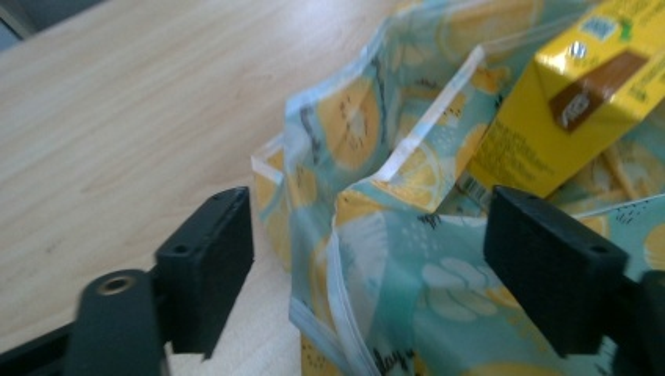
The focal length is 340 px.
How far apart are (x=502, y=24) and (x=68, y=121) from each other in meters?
0.310

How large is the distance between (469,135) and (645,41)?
79 mm

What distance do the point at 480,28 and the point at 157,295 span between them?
198mm

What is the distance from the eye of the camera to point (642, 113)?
10.9 centimetres

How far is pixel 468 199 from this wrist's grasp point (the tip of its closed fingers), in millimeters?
122

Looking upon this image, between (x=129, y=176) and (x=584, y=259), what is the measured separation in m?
0.259

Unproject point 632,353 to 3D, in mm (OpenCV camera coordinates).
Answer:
(53, 29, 60)

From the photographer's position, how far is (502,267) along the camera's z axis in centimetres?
9.0

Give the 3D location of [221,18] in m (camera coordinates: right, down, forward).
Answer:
(-0.099, -0.153, 0.304)

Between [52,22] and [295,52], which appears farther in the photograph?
[52,22]

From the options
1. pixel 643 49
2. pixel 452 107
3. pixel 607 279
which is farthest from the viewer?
pixel 452 107

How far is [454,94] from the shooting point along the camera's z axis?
18.6 centimetres

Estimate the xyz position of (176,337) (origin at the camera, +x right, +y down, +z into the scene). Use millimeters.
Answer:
(-32, 31, 69)

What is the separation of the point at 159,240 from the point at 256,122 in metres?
0.104

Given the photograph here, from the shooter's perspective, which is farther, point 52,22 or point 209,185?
point 52,22

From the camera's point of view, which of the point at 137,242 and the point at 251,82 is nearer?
the point at 137,242

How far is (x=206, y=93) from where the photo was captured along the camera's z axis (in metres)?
0.267

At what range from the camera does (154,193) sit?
23.0 centimetres

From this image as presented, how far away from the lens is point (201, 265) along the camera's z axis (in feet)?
0.219

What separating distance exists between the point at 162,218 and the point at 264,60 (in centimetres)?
14.7

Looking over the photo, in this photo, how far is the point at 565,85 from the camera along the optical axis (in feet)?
0.392

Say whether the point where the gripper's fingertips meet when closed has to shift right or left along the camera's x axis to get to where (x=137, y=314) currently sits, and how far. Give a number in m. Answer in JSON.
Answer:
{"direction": "left", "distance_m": 0.042}

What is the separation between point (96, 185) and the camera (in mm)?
236

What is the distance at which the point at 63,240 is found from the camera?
219mm

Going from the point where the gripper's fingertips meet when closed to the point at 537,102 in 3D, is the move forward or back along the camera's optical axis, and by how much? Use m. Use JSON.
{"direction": "forward", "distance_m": 0.019}

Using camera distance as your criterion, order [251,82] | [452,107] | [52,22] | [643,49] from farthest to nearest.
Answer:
[52,22] → [251,82] → [452,107] → [643,49]

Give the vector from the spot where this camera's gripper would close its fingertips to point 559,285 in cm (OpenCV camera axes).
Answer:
(3.8, 1.3, -4.3)
